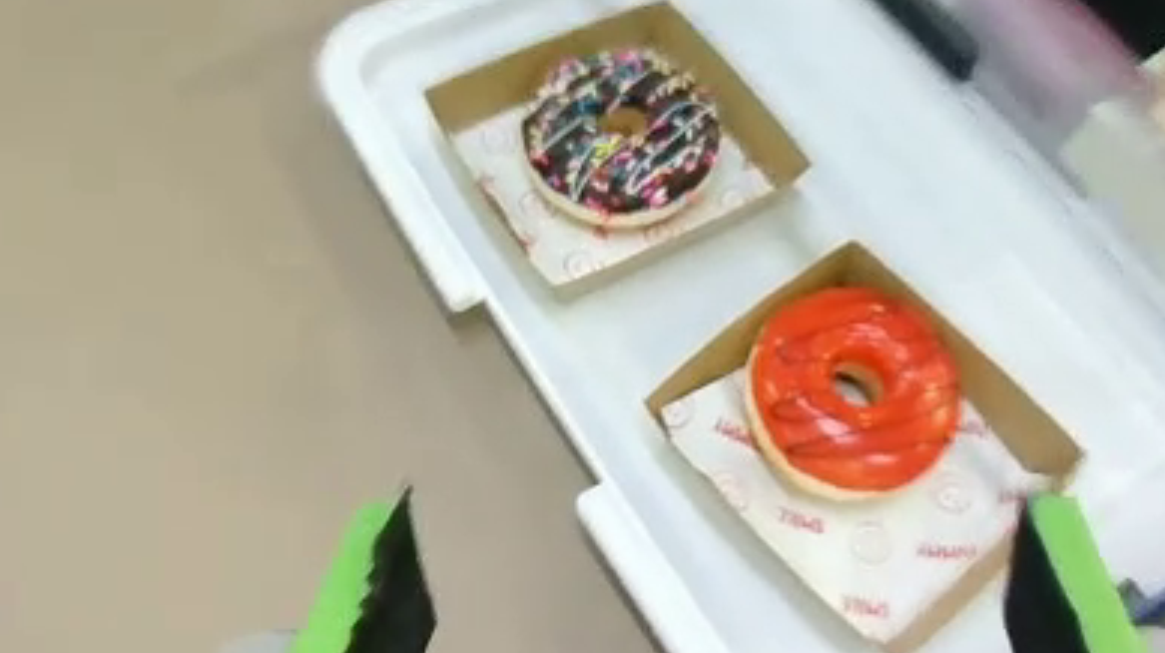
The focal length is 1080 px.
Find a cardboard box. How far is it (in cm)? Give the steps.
Pixel: (1007, 420)
Endpoints: (768, 541), (969, 340)
Span in pixels = sqrt((969 - 768)**2 + (541 - 340)**2) = 284 px
True span ~ 12.3 cm
Depth = focal length * true span / span in pixels = 1080 * 12.3 / 284 = 46.8 cm
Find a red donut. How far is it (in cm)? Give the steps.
Pixel: (834, 444)
Endpoints: (750, 393), (959, 393)
Span in pixels = 959 - 750 = 209 px
True span ~ 8.8 cm
Depth = focal length * true span / span in pixels = 1080 * 8.8 / 209 = 45.5 cm
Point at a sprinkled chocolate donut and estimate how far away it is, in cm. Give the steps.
Pixel: (621, 136)
Endpoints: (536, 96), (705, 180)
Span in pixels = sqrt((705 - 536)**2 + (180 - 96)**2) = 189 px
True span ~ 9.0 cm
Depth = focal length * true span / span in pixels = 1080 * 9.0 / 189 = 51.4 cm
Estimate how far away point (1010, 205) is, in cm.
54.6
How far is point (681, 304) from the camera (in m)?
0.491
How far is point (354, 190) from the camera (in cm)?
51.0
